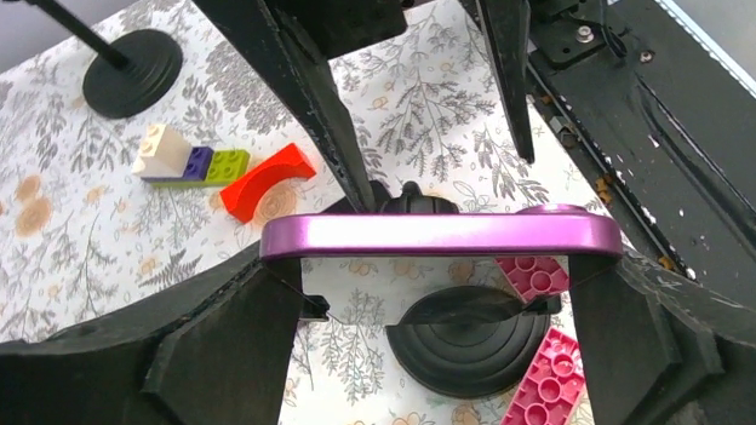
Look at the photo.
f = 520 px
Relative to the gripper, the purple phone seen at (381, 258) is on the left.
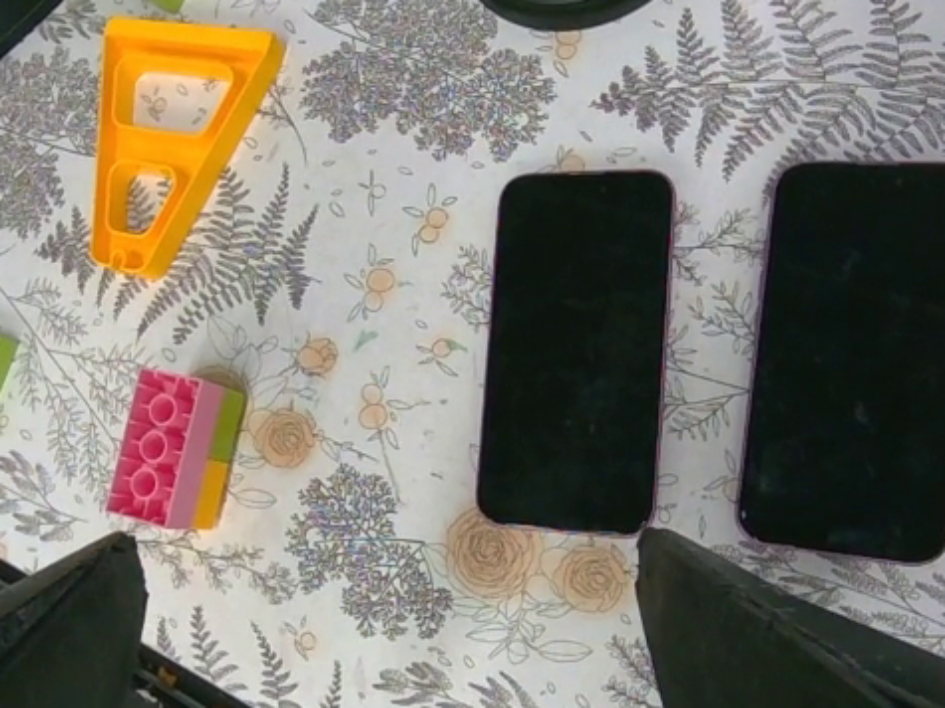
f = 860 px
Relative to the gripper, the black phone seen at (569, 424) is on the right.
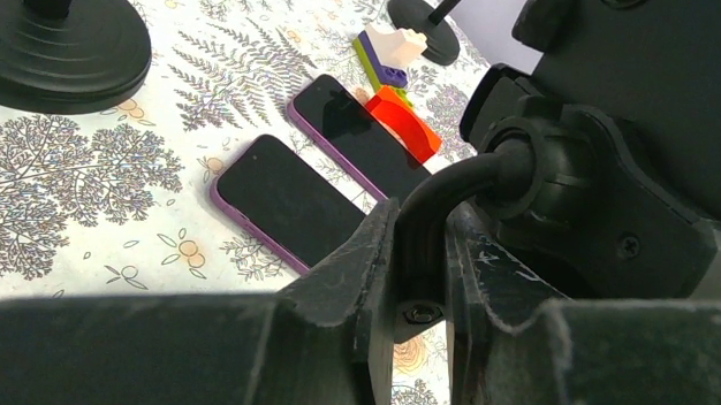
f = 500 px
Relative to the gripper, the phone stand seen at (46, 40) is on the left.
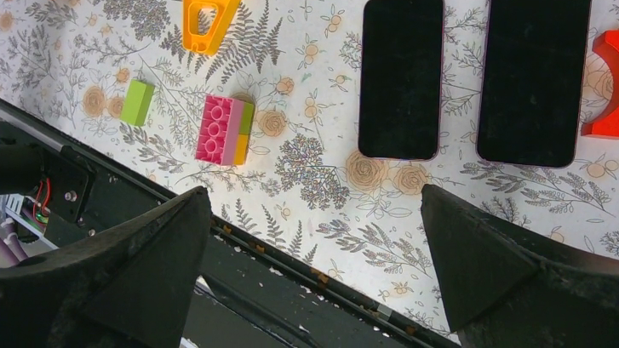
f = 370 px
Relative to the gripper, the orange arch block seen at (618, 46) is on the right.
